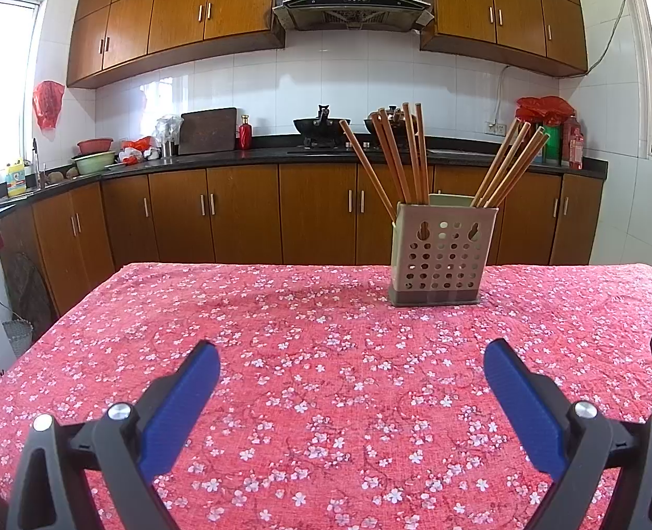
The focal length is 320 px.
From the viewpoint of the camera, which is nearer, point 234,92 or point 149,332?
point 149,332

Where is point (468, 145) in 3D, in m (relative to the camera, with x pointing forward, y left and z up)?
(1.922, -0.959, 0.811)

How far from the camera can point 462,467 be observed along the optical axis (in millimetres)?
194

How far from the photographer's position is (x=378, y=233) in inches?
63.57

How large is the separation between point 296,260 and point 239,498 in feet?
5.02

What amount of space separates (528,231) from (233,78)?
2.11m

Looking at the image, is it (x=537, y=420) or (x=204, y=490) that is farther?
(x=204, y=490)

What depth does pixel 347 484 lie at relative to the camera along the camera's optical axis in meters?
0.19

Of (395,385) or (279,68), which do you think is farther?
(279,68)

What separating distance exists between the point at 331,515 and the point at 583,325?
1.348 ft

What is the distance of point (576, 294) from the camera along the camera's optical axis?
425 millimetres

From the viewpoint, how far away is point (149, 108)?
1.94m

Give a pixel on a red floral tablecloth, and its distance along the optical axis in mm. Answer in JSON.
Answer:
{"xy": [334, 385], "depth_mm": 294}

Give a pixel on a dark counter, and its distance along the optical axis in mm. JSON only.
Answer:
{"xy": [277, 152], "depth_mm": 1626}

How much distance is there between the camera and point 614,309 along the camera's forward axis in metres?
0.37

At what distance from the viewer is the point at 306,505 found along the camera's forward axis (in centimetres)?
17.6

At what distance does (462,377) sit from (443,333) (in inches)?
3.14

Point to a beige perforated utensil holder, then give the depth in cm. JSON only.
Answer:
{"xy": [437, 254], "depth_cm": 40.3}

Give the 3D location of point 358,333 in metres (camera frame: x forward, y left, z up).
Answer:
(0.371, -0.037, -0.081)

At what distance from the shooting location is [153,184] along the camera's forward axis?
1560mm
